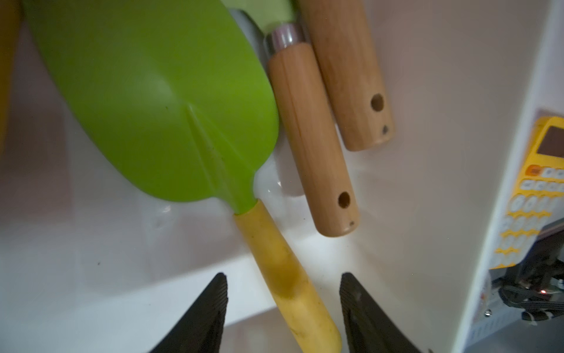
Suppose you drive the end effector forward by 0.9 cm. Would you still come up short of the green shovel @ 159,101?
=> yes
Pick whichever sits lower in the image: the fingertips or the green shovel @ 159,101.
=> the fingertips
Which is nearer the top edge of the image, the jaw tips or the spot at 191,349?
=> the jaw tips
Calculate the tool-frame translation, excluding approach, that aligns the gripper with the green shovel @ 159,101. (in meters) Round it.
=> left: 0.05 m, up: 0.08 m
